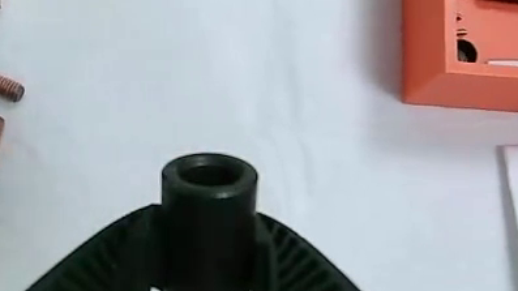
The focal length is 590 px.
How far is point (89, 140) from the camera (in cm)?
28.4
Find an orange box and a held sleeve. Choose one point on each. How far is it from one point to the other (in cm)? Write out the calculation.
Orange box: pixel (501, 85), depth ≈ 26.2 cm
Held sleeve: pixel (209, 210), depth ≈ 12.4 cm
Difference in the image plane ≈ 13.2 cm
Depth difference = 26.2 - 12.4 = 13.8 cm
Straight-line distance = √(difference in the image plane² + depth difference²) = √(13.2² + 13.8²) = 19.1 cm
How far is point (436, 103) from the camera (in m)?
0.292
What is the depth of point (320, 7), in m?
0.305
